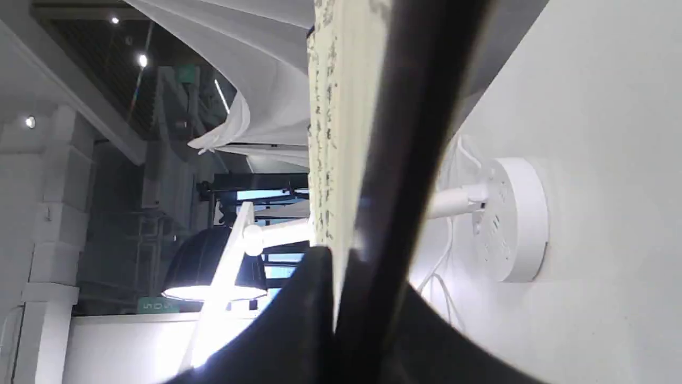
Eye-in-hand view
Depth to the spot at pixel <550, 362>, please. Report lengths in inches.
Depth: 19.3 in.
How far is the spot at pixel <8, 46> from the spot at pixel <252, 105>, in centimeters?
Just about 205.3 cm.
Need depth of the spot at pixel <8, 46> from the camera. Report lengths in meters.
The camera is 3.141 m from the spot at pixel <8, 46>.
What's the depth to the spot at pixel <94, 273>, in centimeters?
Its depth is about 394.2 cm.
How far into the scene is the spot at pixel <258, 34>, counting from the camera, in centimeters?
177.1 cm, roughly.
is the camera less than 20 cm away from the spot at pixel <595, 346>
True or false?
false
